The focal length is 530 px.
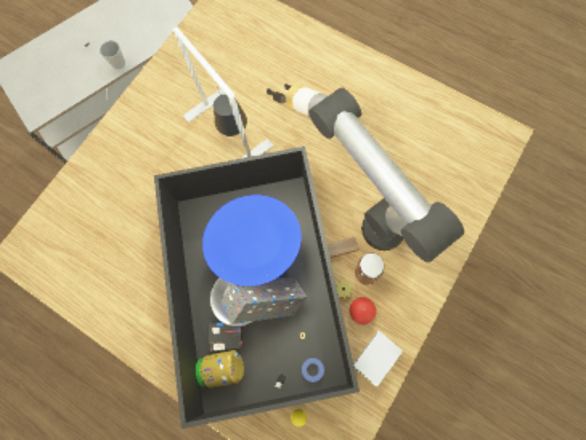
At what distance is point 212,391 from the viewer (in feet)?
4.764

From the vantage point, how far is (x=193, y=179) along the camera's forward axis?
56.08 inches

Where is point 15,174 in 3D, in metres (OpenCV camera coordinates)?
(-1.294, -0.215, 2.461)

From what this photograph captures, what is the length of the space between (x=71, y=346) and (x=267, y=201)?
133.3 centimetres

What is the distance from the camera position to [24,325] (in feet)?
7.520

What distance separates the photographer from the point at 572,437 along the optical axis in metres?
2.128

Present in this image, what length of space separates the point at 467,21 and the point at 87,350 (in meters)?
2.321

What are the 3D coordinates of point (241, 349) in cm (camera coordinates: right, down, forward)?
(-13.8, 34.1, 147.5)

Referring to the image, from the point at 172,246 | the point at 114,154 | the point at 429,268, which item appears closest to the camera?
the point at 172,246

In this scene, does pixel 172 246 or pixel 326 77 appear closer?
pixel 172 246

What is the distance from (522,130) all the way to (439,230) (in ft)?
2.153

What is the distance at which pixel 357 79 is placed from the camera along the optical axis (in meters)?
1.665

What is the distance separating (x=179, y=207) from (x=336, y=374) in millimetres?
639

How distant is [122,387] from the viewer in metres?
2.220

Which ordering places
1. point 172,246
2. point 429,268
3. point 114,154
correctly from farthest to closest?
1. point 114,154
2. point 429,268
3. point 172,246

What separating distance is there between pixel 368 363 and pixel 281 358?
8.99 inches

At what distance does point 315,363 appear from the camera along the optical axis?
144.2cm

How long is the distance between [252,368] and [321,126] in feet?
2.177

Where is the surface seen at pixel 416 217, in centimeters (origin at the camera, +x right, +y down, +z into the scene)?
(27.3, -0.8, 118.8)

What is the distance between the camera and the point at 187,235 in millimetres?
1556

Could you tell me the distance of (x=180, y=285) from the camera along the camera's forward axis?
142.3cm
